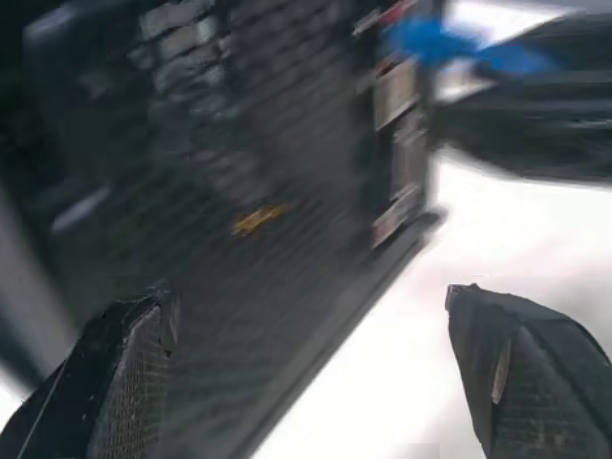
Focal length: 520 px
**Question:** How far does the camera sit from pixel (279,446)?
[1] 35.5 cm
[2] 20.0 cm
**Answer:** [2] 20.0 cm

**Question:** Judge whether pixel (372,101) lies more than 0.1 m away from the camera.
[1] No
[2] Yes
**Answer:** [2] Yes

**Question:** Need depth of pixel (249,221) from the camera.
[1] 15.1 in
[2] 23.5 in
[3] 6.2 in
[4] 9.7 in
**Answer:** [3] 6.2 in

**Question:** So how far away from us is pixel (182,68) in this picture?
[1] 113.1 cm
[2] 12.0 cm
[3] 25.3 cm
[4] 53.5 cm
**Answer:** [2] 12.0 cm

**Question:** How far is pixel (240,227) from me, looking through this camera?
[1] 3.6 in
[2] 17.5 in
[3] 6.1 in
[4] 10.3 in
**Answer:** [3] 6.1 in

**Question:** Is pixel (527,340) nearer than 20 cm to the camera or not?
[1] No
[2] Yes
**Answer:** [2] Yes

